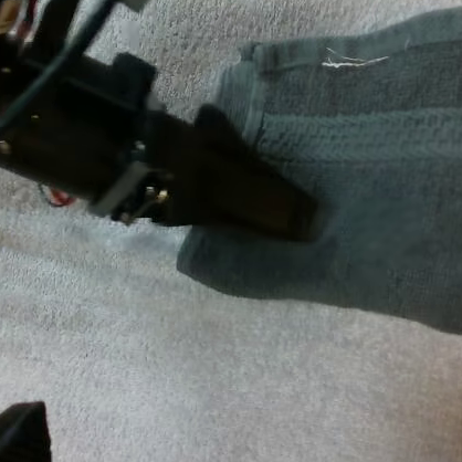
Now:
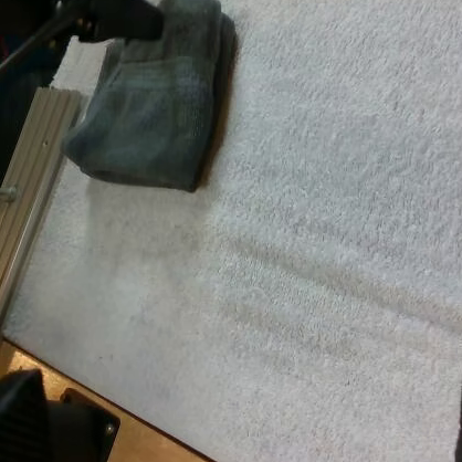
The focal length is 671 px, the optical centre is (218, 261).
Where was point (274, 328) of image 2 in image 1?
[7, 314]
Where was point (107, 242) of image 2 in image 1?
out of view
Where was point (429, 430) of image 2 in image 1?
[165, 386]
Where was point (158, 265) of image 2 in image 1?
out of view
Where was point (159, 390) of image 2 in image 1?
out of view
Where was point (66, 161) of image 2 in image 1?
out of view
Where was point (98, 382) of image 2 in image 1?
out of view
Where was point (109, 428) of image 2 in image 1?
out of view
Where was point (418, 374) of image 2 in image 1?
[149, 334]
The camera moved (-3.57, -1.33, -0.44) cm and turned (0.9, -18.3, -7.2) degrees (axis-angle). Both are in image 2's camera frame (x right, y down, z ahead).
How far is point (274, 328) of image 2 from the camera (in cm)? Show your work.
Match in image 1: (7, 314)
Lens distortion: small
With the camera's turn undone = (7, 314) rotated by (-0.9, 18.3, 7.2) degrees = (222, 309)
Disparity in x = 222 - 274 = -52 px
Pixels from centre = 222 - 218 = 4 px
Depth = (focal length * move right - pixels from centre * move ahead) / disparity = (671 * (-3.57) - 4 * (-0.44)) / (-52) = (-2395.47 - (-1.76)) / (-52) = -2393.71 / (-52) = 46.0 cm
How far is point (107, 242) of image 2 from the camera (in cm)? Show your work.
Match in image 1: out of view, so can't triangulate
Depth ≈ 62.7 cm
